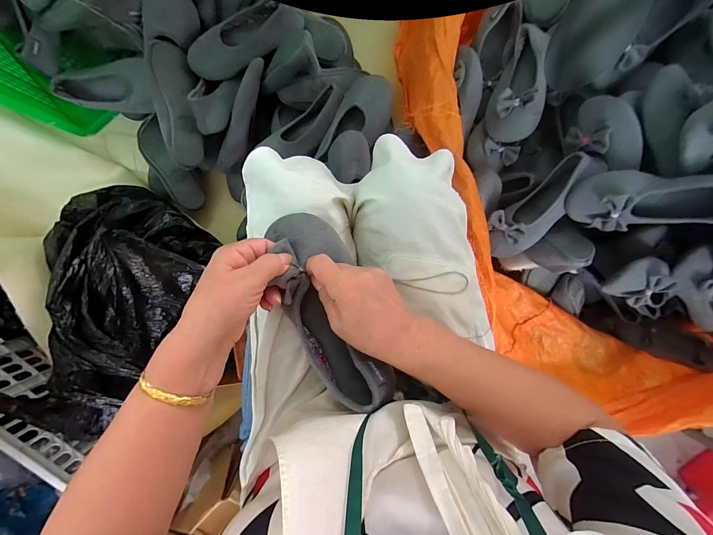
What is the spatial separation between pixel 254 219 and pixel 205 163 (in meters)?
0.412

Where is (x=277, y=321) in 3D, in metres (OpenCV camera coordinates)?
(-0.093, 0.064, 0.356)

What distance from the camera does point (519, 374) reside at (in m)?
0.300

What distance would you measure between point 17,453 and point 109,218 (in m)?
0.453

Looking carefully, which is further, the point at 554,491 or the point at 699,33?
the point at 699,33

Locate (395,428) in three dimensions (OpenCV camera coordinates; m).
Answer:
(0.036, 0.146, 0.274)

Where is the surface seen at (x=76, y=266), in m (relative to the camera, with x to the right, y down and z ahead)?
(-0.513, -0.002, 0.552)

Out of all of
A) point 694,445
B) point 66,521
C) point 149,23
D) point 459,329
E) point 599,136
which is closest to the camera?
point 66,521

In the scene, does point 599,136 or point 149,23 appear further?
point 149,23

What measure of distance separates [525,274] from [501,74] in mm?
430

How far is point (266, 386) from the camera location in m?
0.367

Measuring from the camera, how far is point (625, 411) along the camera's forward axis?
0.660 metres

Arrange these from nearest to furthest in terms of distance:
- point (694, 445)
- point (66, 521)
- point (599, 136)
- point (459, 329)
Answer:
point (66, 521)
point (459, 329)
point (599, 136)
point (694, 445)

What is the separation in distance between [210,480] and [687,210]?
1020mm

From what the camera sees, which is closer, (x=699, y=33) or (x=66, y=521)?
(x=66, y=521)

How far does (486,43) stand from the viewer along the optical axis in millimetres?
647

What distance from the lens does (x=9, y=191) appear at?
764mm

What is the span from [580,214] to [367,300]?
0.486 m

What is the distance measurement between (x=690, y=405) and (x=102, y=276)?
115.6 centimetres

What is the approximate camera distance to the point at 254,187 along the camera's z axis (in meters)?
0.364

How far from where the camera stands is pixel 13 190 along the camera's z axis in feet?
2.523

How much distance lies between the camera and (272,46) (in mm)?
608

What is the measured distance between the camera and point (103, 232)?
1.683 ft
